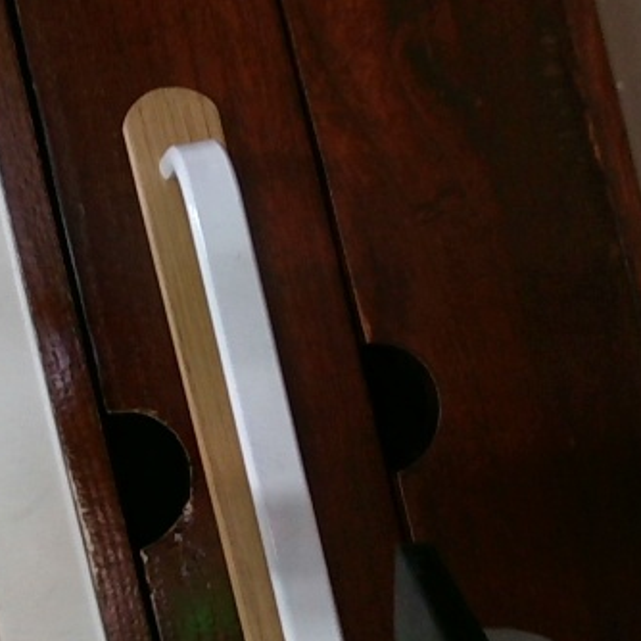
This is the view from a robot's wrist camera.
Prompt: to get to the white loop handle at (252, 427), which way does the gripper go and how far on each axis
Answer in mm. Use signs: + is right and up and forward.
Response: [19, 10, 33]

